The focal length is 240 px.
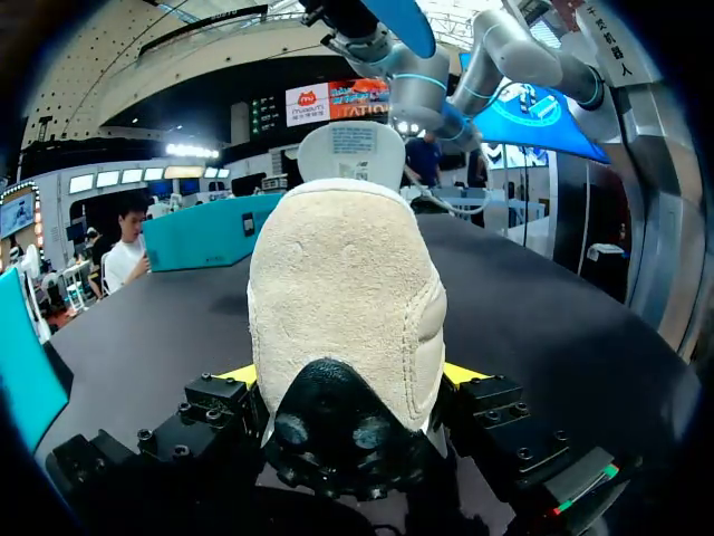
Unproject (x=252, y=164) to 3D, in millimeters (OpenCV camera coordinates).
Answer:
(-2862, -3057, 5696)

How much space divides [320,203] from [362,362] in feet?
0.17

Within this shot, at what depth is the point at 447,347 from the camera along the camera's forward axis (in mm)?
172

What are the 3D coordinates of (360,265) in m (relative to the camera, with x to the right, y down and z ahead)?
(0.002, -0.003, 0.073)

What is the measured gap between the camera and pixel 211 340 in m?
0.20

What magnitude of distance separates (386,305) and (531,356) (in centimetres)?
15.9

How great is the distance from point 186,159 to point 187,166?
225mm

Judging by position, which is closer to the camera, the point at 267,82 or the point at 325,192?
the point at 325,192

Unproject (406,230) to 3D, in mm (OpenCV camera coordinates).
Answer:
(17, -14, 76)

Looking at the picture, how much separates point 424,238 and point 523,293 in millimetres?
330

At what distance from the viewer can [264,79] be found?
428.2 cm

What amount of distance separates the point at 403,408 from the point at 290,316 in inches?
1.84

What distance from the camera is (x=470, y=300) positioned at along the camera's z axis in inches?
9.52

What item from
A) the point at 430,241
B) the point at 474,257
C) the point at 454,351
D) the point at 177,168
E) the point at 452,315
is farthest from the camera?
the point at 177,168

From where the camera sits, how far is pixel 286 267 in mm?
75

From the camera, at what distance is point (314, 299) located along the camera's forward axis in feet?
0.24

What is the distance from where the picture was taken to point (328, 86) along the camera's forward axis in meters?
4.88

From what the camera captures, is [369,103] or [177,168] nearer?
[177,168]

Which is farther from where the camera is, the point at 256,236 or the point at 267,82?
the point at 267,82

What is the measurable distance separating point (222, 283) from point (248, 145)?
270.17 inches

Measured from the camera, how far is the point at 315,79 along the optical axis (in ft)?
15.30

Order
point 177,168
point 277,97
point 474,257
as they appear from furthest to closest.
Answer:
point 277,97
point 177,168
point 474,257

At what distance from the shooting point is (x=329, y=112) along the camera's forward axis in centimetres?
522.5
